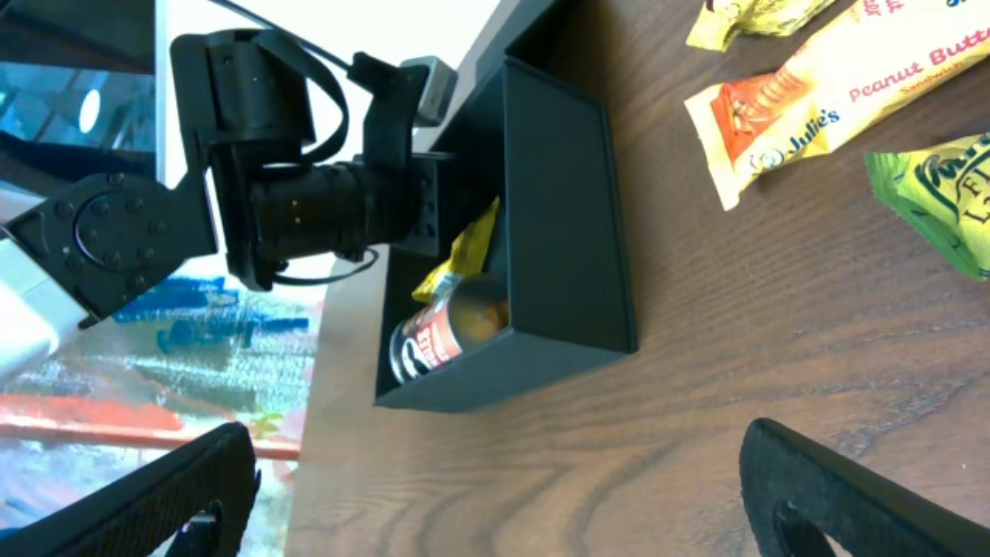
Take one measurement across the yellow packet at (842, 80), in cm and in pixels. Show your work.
True size ≈ 4.0 cm
Edge pixels: (816, 34), (868, 125)
Size in the image = √((868 − 816)² + (125 − 34)²) = 105 px
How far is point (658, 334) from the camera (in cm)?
25.6
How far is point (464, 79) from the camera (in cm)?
62.0
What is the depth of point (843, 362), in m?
0.178
